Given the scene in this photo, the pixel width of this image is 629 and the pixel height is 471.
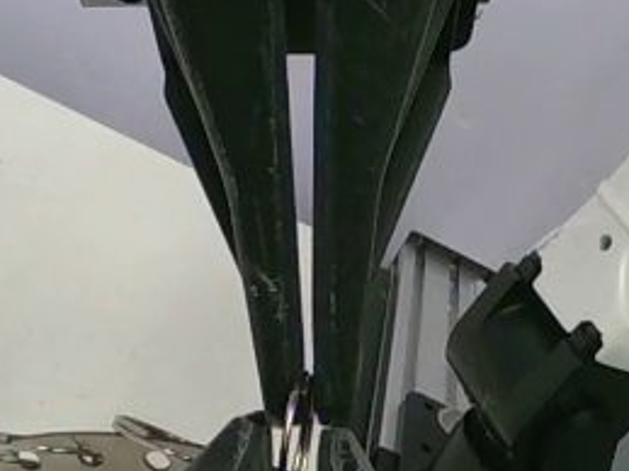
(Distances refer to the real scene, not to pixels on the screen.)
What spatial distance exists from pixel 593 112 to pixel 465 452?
1.098ft

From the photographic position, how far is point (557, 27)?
66.7 cm

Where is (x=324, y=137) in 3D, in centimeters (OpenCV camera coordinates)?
(0.1, -1.4, 13.9)

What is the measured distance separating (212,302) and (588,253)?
9.87 inches

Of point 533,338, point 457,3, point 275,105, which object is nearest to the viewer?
point 275,105

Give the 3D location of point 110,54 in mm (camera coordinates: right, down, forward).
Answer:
(-149, -131, 716)

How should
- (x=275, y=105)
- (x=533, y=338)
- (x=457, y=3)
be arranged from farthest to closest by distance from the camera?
(x=533, y=338) > (x=457, y=3) > (x=275, y=105)

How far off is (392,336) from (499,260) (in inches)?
6.41

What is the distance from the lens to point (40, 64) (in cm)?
72.8

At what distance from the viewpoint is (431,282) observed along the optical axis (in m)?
0.720

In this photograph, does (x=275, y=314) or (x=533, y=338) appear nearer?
(x=275, y=314)

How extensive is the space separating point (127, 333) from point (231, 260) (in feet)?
0.401

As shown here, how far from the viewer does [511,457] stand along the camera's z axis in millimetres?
411

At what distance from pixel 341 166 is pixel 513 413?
0.286 m

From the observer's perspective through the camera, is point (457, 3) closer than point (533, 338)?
Yes

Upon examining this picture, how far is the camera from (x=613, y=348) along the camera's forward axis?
1.251ft

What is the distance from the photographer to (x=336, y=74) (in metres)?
0.136

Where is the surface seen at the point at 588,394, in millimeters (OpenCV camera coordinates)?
(114, 66, 391)

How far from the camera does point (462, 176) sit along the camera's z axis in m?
0.726

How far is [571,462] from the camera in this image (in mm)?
404

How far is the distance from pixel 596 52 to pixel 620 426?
343 mm

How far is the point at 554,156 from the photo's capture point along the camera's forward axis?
2.326 feet
